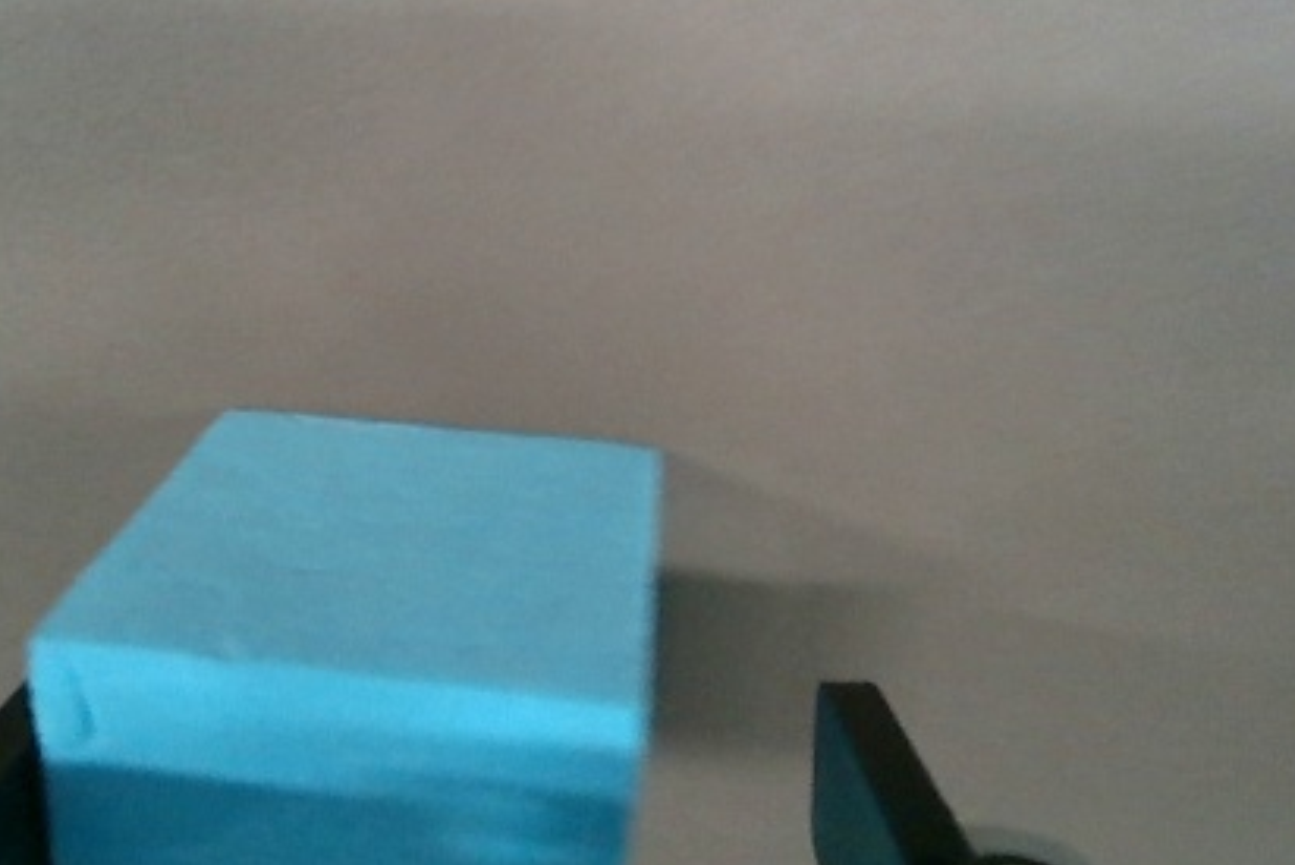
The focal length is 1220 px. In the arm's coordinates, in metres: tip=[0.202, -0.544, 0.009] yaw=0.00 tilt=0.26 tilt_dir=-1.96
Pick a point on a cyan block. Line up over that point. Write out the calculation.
Cyan block: at (369, 586)
Spot straight below the gripper: (458, 741)
Gap right in the image: about -0.003 m
Gap up in the image: about 0.041 m
Image right, in the arm's axes = (cos(yaw), sin(yaw)) = (cos(0.00), sin(0.00)) = (1.000, 0.000)
Image up, in the arm's axes = (-sin(yaw), cos(yaw)) = (0.000, 1.000)
Move = gap right * image right + gap up * image up = -0.003 * (1.000, 0.000) + 0.041 * (0.000, 1.000) = (-0.003, 0.041) m
Goal = tip + move = (0.202, -0.544) + (-0.003, 0.041) = (0.199, -0.503) m
Length of the move = sqrt((-0.003)^2 + 0.041^2) = 0.041 m
Lined up before the move (within 0.02 m)? 0.041 >= 0.02, so no
